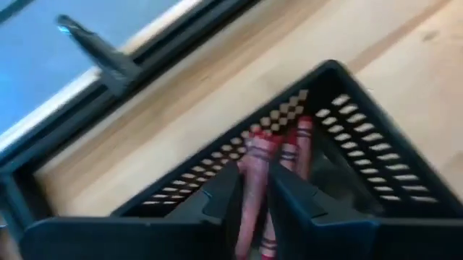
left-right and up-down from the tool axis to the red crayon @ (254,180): right by 0.3 cm; down by 2.5 cm
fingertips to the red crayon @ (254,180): 4.3 cm
